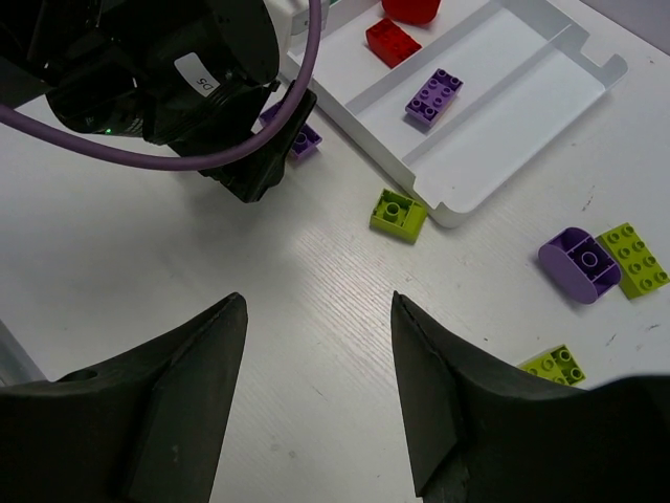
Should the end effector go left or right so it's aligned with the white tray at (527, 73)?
right
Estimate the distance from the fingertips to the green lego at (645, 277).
35.5 cm
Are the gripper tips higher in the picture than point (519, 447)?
yes
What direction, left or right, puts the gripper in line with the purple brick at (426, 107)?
right
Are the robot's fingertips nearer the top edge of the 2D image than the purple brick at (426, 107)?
no
